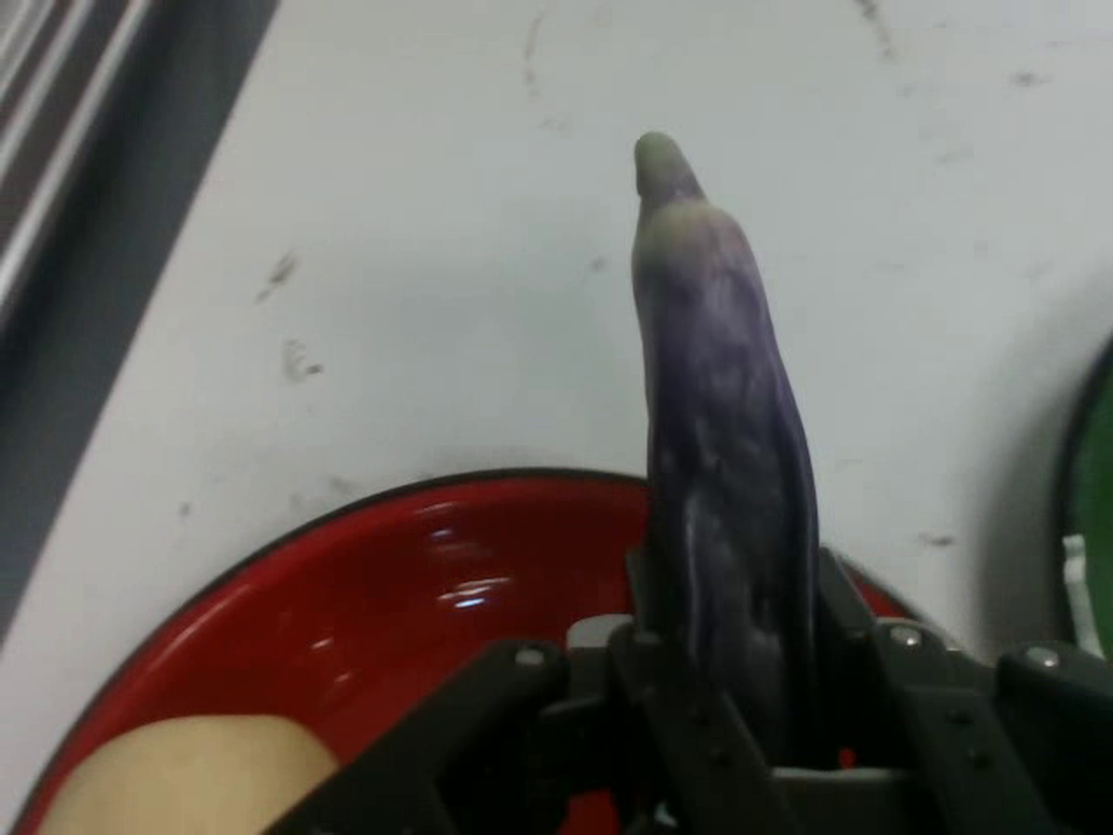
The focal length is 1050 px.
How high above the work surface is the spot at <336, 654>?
1.6cm

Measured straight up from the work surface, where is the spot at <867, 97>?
0.0cm

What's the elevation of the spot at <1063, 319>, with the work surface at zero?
0.0cm

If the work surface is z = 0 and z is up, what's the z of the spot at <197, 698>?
3.1cm

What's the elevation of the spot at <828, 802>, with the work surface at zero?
15.5cm

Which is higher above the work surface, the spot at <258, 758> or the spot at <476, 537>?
The spot at <258, 758>

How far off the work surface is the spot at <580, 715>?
13.8cm

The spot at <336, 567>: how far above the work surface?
3.1cm

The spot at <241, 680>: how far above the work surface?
2.5cm

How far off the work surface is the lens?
27.0cm

